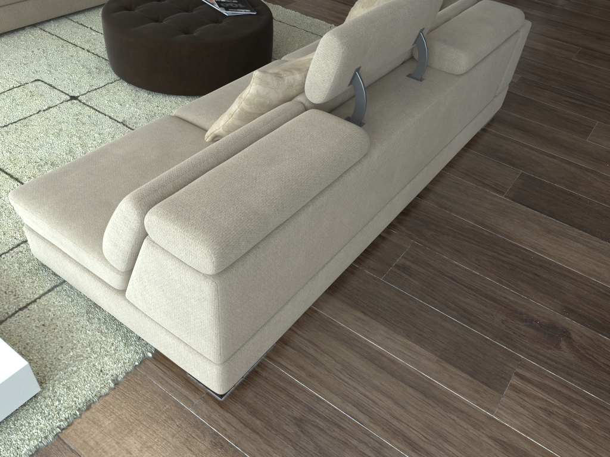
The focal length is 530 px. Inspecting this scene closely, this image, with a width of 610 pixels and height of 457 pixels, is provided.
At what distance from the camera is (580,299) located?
2187mm

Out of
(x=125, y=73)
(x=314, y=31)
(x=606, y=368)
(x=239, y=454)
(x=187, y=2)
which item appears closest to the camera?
(x=239, y=454)

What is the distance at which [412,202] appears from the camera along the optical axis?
8.47 ft

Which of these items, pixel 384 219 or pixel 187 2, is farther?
pixel 187 2

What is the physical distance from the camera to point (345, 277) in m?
2.17

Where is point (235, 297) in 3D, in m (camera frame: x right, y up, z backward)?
(-0.19, -0.19, -1.42)

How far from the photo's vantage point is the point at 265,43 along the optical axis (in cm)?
324

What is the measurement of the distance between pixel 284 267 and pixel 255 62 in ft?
6.49

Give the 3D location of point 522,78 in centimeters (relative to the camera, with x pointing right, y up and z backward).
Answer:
(155, 107, -375)

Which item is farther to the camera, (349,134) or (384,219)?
(384,219)

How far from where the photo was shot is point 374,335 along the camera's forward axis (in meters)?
1.96

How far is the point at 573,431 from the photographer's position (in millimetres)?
1739

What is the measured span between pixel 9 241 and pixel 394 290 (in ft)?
5.18

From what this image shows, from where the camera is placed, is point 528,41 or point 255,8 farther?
point 528,41

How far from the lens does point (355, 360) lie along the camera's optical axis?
1.88 meters

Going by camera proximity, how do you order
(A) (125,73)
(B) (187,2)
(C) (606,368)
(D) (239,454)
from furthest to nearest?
(B) (187,2) > (A) (125,73) > (C) (606,368) > (D) (239,454)

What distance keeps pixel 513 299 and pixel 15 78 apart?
3.01 metres

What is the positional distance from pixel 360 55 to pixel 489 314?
3.67 ft

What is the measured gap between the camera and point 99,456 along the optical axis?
1.56 m

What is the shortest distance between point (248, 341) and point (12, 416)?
2.45ft

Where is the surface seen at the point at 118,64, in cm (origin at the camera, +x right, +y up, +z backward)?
(-111, 98, -314)

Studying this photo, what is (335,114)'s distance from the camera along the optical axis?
1988mm

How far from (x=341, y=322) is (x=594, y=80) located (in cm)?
303
